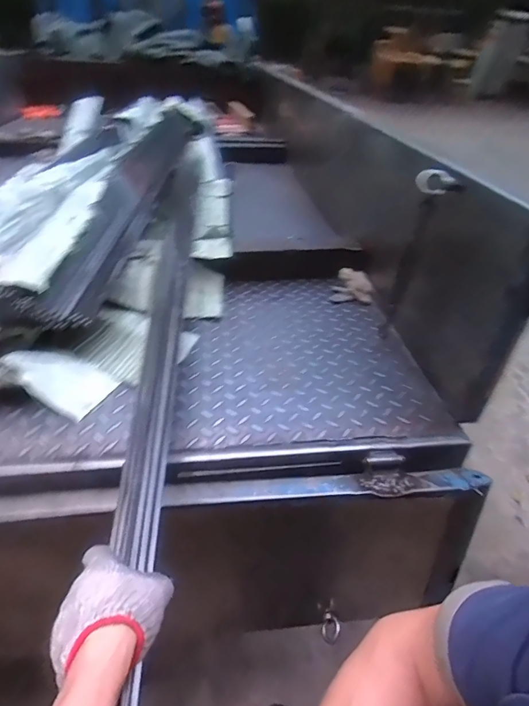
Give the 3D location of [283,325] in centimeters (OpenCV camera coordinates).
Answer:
(4.5, -6.6, 101.7)

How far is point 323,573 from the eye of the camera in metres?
0.84

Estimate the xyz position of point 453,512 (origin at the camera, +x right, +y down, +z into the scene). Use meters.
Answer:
(0.327, 0.276, 0.720)

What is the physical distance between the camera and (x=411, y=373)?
88.5 centimetres

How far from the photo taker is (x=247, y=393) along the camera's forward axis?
80.7 cm

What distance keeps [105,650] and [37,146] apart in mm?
2277

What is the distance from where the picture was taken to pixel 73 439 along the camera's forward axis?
690 millimetres

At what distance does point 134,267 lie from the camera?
104.0 cm

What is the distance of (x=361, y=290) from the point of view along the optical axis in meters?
1.11

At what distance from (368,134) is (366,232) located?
0.25 metres

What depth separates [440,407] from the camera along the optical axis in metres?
0.80

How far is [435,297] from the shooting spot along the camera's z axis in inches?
32.20

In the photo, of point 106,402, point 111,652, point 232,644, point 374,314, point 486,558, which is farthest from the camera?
point 486,558

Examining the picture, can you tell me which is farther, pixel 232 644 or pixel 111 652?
pixel 232 644

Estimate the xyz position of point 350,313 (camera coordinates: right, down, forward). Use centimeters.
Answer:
(22.0, -10.2, 107.0)

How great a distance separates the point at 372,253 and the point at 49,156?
5.432 feet

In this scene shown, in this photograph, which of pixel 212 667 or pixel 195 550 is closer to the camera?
pixel 195 550

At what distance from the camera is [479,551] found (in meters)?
1.53

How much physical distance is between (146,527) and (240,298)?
2.334 feet

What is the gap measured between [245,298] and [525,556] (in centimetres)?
139.8

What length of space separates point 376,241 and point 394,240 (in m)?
0.10

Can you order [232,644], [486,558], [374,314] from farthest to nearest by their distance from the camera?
[486,558]
[232,644]
[374,314]

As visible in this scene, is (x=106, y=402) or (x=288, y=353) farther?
(x=288, y=353)
